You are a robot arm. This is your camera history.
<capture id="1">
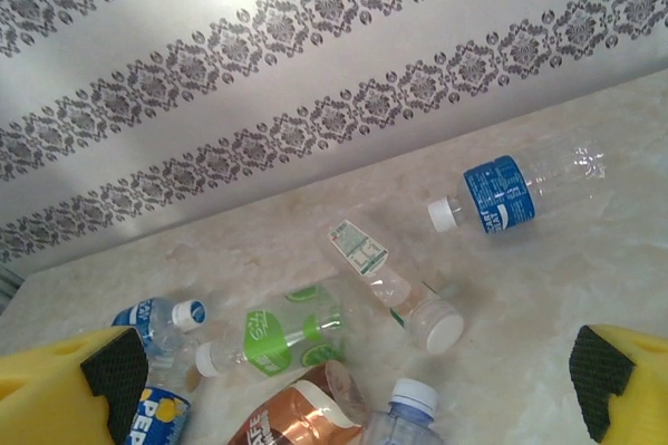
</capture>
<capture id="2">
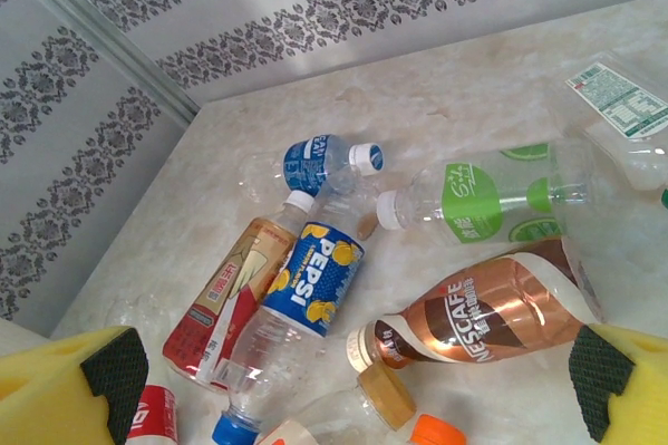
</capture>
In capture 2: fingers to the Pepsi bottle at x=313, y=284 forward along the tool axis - 19.9 cm
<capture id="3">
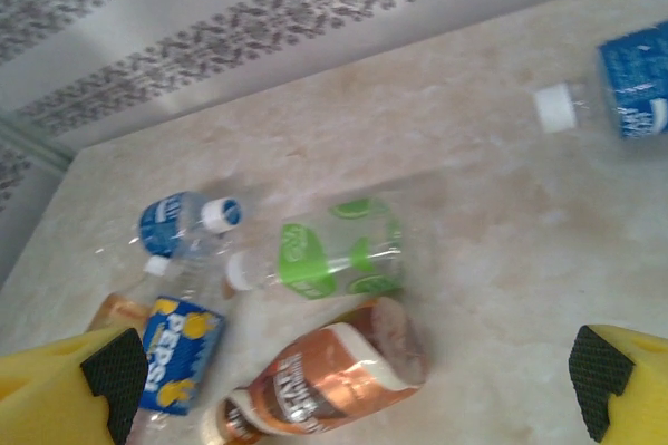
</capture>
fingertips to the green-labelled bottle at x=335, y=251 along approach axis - 17.0 cm
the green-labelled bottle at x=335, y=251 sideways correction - Left by 1.4 cm
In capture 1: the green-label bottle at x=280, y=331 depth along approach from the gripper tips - 21.3 cm
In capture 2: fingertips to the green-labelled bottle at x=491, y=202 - 21.7 cm
